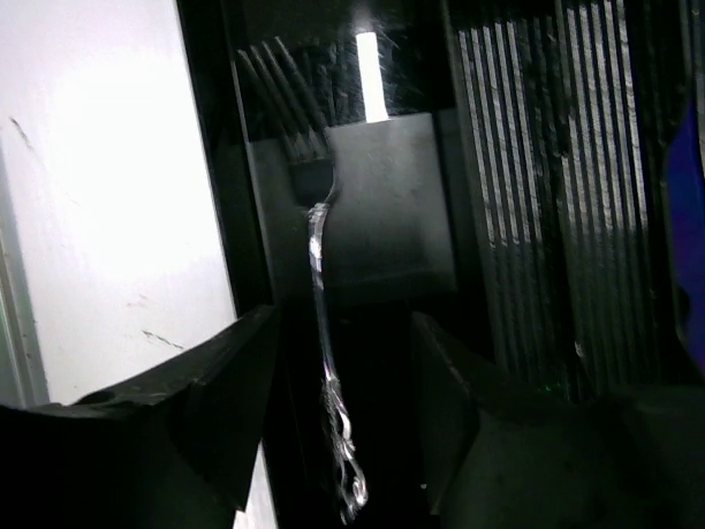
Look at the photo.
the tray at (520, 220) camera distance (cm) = 19.6
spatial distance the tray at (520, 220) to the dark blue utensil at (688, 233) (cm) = 7.2
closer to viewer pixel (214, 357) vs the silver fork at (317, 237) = pixel (214, 357)
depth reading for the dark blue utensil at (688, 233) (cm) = 19.0
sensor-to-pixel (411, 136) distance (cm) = 19.9
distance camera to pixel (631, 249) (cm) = 19.3
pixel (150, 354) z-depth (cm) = 21.3
